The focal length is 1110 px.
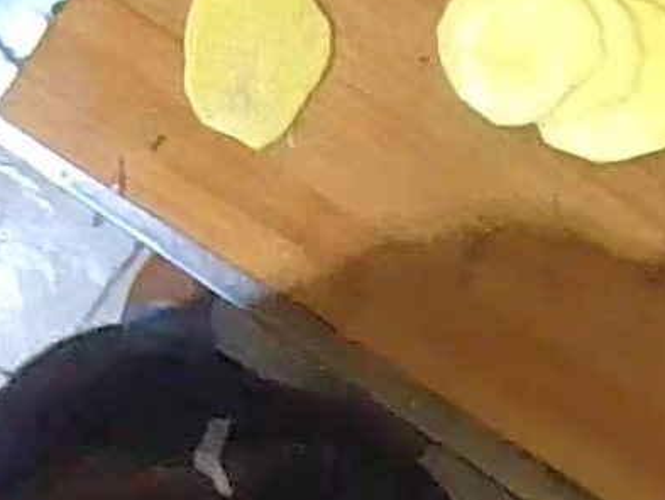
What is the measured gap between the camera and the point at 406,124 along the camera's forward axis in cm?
45.8

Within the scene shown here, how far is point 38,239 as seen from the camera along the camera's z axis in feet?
4.496

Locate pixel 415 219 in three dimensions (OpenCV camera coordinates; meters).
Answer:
(0.035, -0.013, 0.459)

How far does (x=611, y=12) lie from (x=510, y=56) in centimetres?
4.4

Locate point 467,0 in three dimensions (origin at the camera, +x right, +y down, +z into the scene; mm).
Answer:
(56, -103, 452)

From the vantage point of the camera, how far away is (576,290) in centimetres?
46.9

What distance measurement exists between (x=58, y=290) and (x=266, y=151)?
3.182 ft

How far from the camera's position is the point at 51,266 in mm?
1372

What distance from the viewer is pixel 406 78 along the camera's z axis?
1.500 feet

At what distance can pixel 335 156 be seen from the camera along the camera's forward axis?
46.0cm

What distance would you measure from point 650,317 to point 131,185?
0.224m

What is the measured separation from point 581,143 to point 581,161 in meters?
0.016

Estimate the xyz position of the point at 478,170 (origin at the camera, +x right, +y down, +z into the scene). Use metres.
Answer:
(0.060, -0.033, 0.457)

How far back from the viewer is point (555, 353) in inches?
18.54

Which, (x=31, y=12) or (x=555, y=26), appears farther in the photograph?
(x=31, y=12)

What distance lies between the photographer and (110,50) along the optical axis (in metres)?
0.454

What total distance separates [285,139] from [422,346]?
4.05 inches

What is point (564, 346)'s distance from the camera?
0.472m

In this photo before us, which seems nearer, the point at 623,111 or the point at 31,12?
the point at 623,111

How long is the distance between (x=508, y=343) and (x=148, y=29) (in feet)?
0.648
